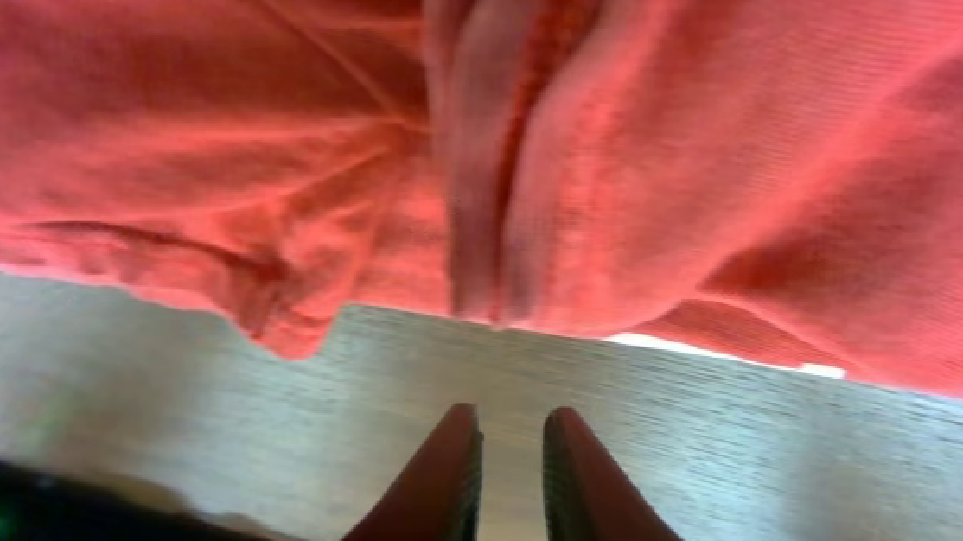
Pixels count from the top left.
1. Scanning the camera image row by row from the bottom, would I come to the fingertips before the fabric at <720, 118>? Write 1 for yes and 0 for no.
1
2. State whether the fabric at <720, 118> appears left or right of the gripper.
right
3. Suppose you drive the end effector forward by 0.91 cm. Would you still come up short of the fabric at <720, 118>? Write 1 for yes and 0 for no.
1
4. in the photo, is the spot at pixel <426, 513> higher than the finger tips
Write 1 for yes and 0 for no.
0
